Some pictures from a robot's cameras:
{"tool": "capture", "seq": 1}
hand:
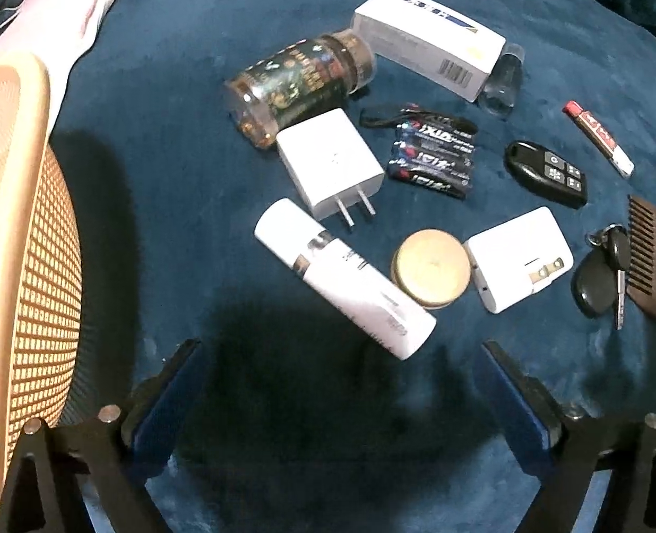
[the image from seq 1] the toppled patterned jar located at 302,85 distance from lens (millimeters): 149
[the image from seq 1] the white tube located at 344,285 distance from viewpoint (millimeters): 141
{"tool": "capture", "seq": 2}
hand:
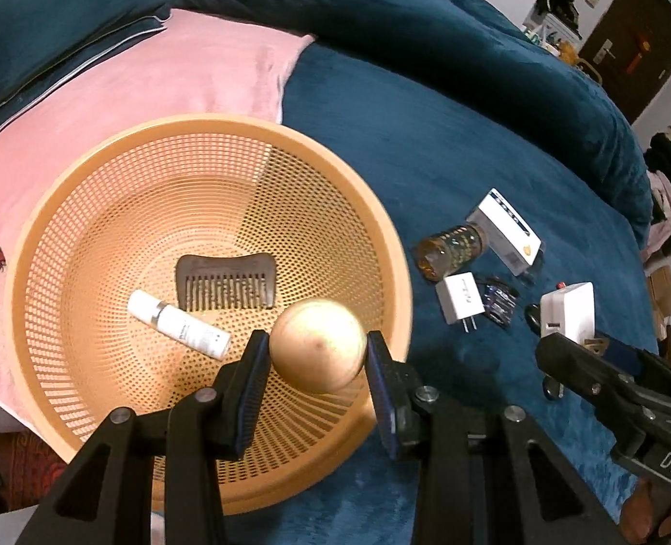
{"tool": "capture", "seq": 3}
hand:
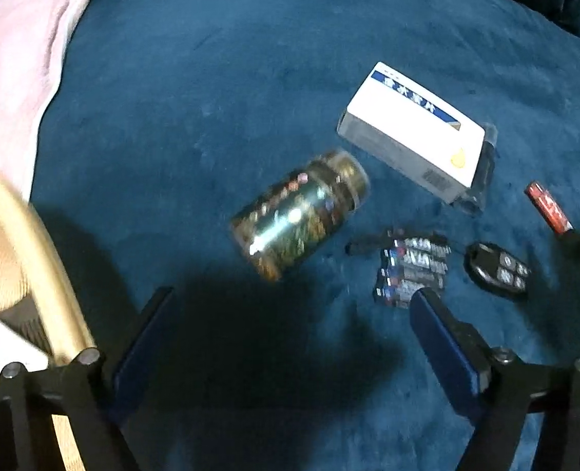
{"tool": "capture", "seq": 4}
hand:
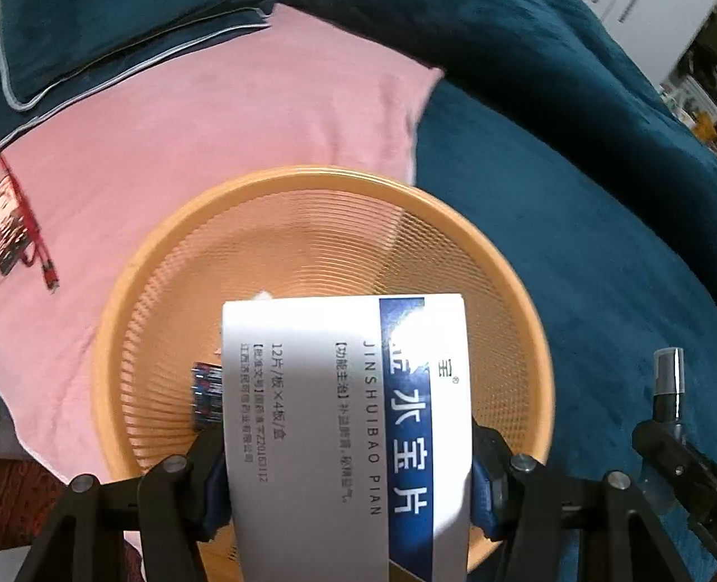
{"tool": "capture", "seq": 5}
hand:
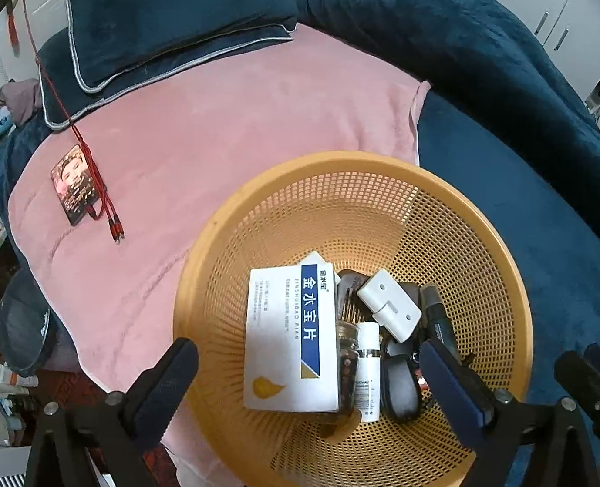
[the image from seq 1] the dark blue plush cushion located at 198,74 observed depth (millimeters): 198
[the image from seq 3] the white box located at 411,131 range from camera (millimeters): 205
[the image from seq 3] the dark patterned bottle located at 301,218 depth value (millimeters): 168
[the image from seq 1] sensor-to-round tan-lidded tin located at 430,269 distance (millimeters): 153
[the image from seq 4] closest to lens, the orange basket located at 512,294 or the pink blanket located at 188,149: orange basket
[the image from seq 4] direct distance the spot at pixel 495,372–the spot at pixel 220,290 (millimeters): 223
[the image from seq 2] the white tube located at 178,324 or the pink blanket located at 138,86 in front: white tube
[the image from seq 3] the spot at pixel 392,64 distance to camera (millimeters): 263
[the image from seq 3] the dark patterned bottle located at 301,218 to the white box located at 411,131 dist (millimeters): 109
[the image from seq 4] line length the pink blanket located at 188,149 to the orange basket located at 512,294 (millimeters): 376
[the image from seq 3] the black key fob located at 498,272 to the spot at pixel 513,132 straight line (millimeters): 164
